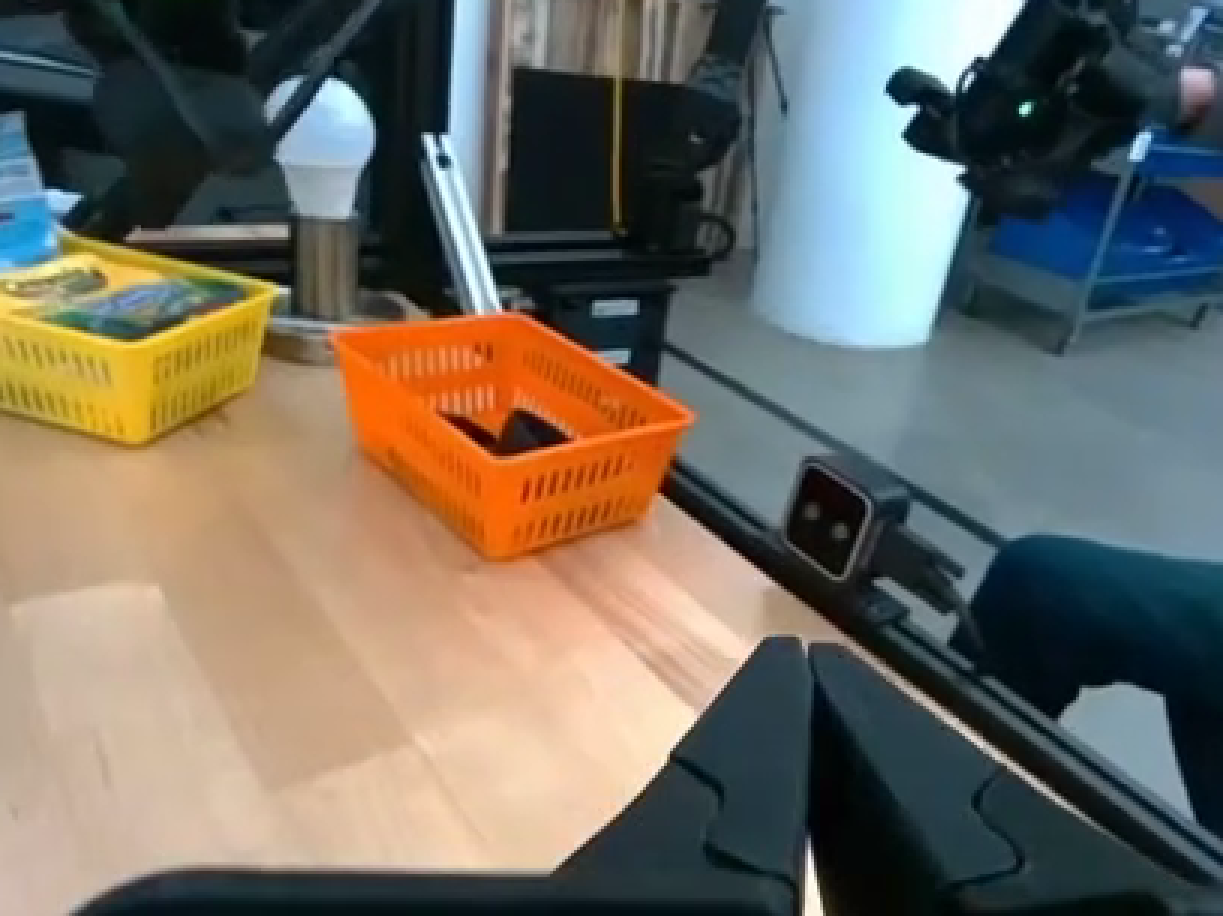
how far the yellow basket at (115, 391) from the orange basket at (476, 367)
(Unit: m) -> 0.173 meters
Compared to 0.3 meters, is the orange basket at (476, 367) wider? (yes/no) -> no
What's the depth to the yellow basket at (115, 391)? (Unit: m) -> 0.459 meters
